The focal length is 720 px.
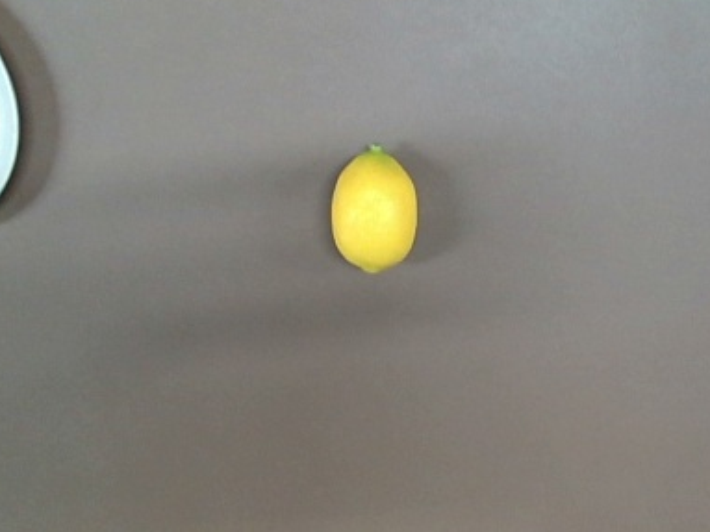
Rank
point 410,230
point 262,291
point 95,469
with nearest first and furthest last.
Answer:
point 410,230 → point 262,291 → point 95,469

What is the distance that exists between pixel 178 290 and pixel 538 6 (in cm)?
35.3

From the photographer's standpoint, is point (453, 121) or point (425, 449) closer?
point (453, 121)

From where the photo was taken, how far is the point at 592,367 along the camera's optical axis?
0.568 metres

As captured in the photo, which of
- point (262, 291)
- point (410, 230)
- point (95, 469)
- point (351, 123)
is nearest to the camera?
point (410, 230)

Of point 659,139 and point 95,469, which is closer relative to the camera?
point 659,139

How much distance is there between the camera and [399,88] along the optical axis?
1.765 feet

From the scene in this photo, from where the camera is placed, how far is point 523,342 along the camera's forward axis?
1.872 ft

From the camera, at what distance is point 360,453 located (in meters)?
0.613

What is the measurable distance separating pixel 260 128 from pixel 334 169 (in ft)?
0.207

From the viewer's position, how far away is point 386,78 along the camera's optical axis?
538mm

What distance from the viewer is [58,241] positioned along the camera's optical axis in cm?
60.4

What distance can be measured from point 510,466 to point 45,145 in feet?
1.491

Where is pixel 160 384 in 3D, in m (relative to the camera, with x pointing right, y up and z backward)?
(-0.162, -0.101, -0.622)

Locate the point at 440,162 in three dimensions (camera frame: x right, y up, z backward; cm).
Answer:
(6.6, 7.9, -54.7)

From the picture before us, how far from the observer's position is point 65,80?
22.48 inches

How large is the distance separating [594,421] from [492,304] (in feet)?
0.441

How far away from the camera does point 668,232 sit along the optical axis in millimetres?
534

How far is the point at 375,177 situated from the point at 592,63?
0.181m

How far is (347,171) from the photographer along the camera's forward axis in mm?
518

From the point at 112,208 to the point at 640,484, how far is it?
0.493m

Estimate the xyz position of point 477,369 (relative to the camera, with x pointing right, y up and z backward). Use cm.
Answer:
(10.1, -8.6, -58.2)
